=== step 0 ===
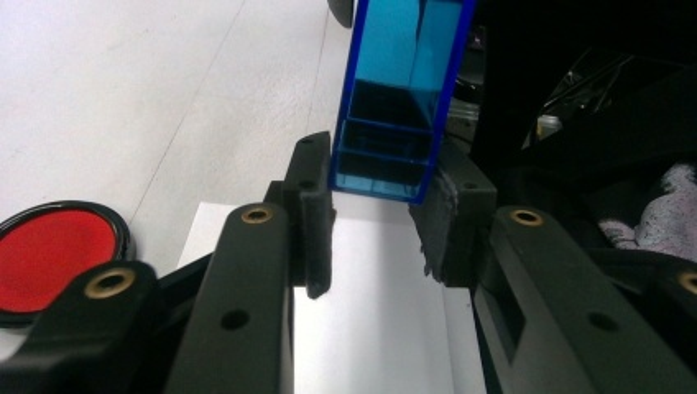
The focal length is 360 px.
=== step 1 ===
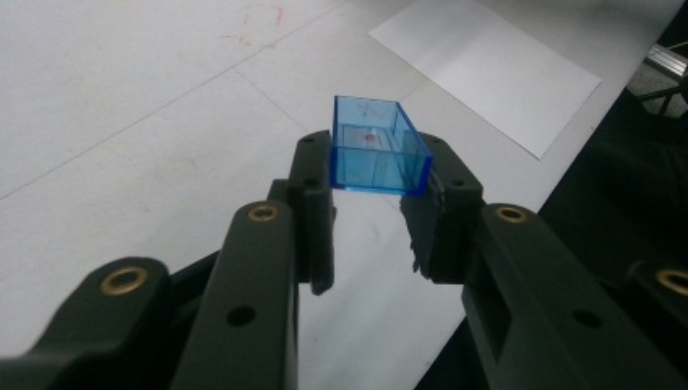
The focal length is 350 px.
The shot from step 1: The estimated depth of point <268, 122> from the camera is 21 cm.
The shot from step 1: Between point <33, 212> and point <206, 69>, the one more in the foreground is point <33, 212>.
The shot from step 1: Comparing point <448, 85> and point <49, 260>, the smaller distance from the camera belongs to point <49, 260>.
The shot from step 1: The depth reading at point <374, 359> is 16 cm.
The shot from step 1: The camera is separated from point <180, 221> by 18 cm.
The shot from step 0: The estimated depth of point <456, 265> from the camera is 9 cm.
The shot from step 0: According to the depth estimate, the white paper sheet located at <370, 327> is 19 cm from the camera.
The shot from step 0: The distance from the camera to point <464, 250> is 9 cm.
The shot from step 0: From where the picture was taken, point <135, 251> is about 19 cm away.
